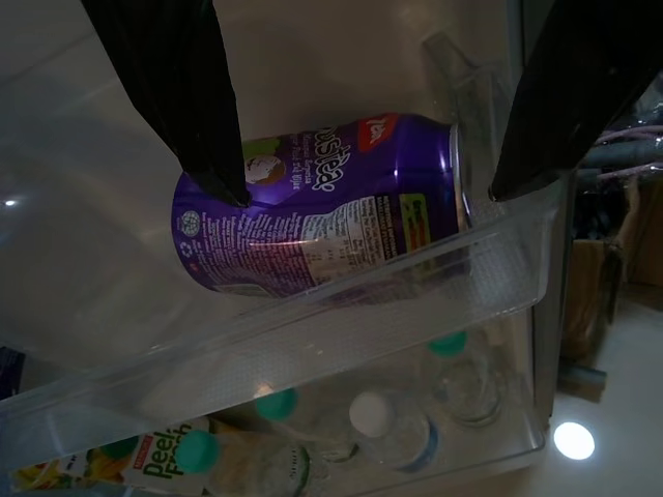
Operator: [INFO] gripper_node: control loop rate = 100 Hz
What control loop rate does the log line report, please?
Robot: The log line reports a control loop rate of 100 Hz.
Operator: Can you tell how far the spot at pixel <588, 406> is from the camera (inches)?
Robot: 22.9
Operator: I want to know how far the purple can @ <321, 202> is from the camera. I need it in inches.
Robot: 4.9
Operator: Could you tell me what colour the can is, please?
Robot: The can is mainly purple.
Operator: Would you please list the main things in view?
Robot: A can, capped bottles, a carton, clear shelves and gripper fingers.
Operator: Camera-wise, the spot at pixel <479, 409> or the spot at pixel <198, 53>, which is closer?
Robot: spot at pixel <198, 53>
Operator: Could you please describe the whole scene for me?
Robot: A drink can lies on its side in a clear plastic shelf, which looks like part of a fridge door, between two dark gripper fingers. Below it, another shelf holds several clear bottles with green or white caps and a colourful carton. The scene is rather dim, with some brown, box-like things off to the right.
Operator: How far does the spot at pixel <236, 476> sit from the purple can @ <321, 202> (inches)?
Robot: 10.6
